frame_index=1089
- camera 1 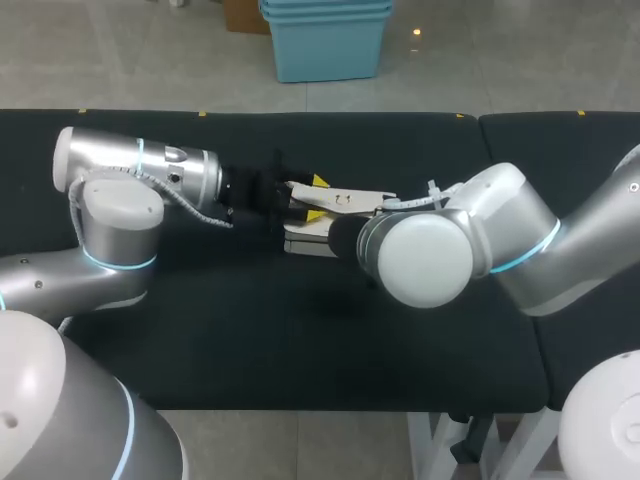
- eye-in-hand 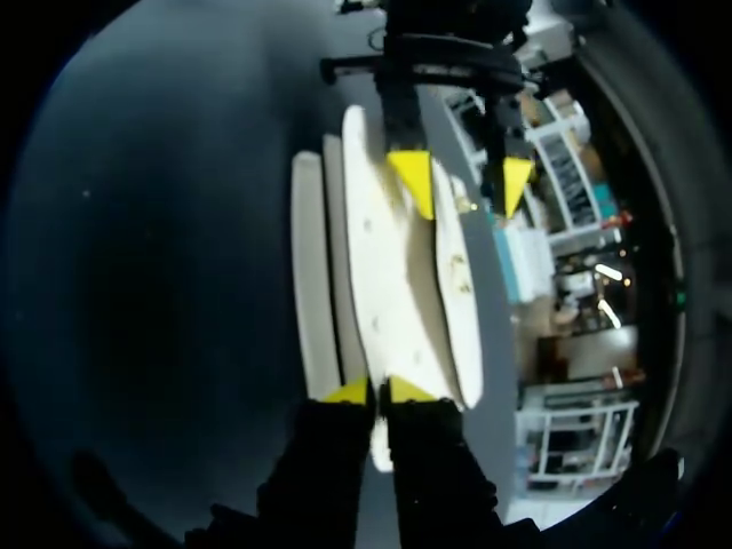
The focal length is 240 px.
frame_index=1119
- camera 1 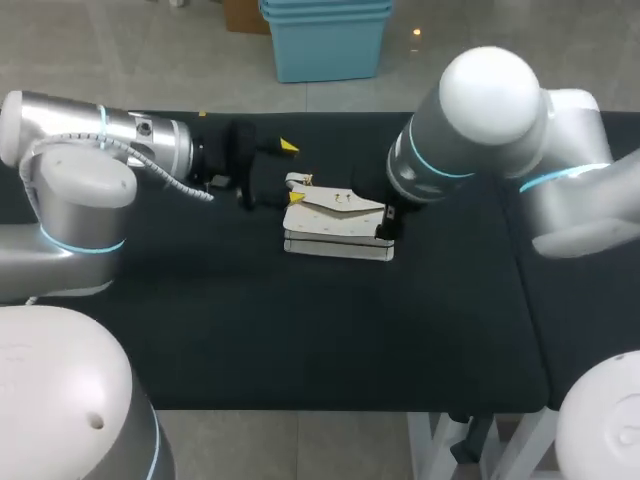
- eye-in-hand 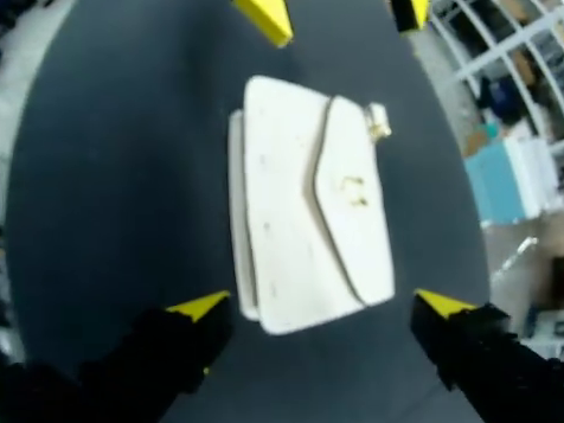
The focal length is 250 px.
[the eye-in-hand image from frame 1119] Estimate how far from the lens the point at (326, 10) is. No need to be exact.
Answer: ~34 cm
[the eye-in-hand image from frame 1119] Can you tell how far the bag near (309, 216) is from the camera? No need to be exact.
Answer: ~19 cm
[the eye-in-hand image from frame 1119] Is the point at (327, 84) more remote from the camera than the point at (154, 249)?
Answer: Yes
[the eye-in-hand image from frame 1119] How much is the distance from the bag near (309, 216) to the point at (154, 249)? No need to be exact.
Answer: ~13 cm
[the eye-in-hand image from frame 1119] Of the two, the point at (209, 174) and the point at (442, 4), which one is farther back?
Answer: The point at (442, 4)
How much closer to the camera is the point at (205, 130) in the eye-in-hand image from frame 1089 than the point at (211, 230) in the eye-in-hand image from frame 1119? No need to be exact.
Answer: 11 cm
